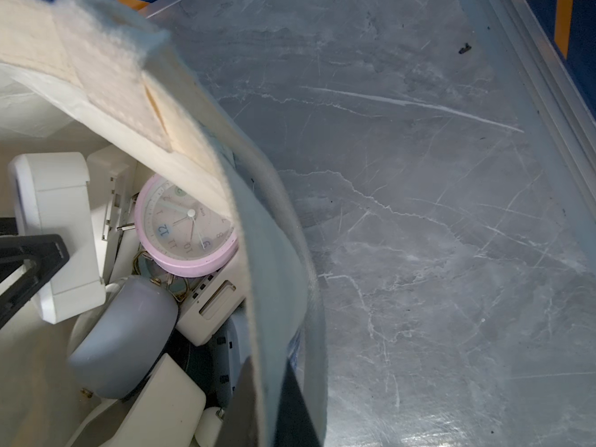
Side to side, the width of the grey rounded clock @ (125, 334) is about 53 mm.
By my estimate, the grey rounded clock @ (125, 334) is 228 mm from the camera.
The photo places the pink round clock @ (187, 223) at a depth of 253 mm.
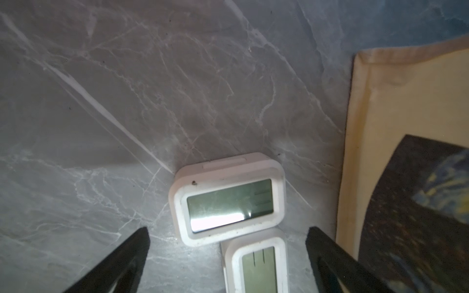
By my estimate, the white digital alarm clock is 122 mm from the camera.
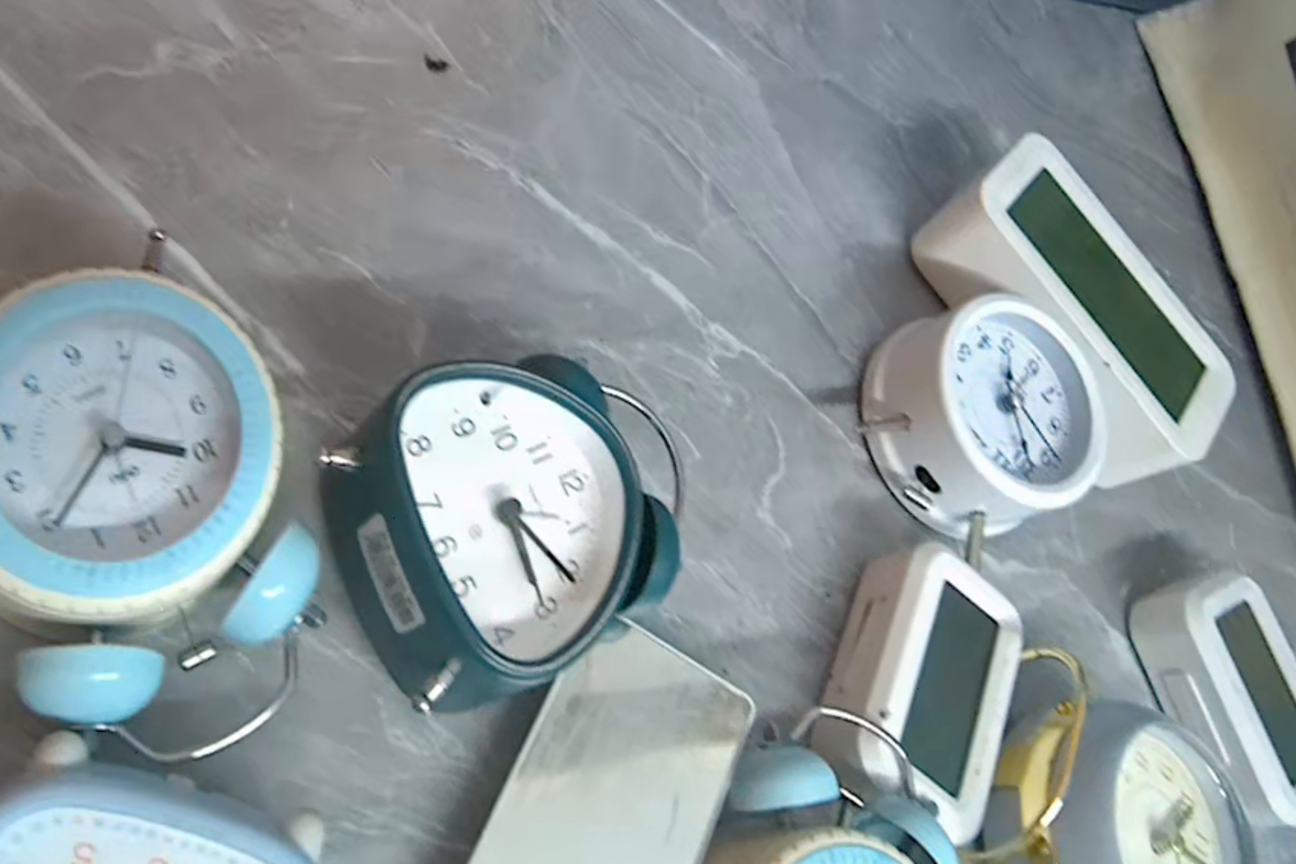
By my estimate, the teal clock is 287 mm from the camera.
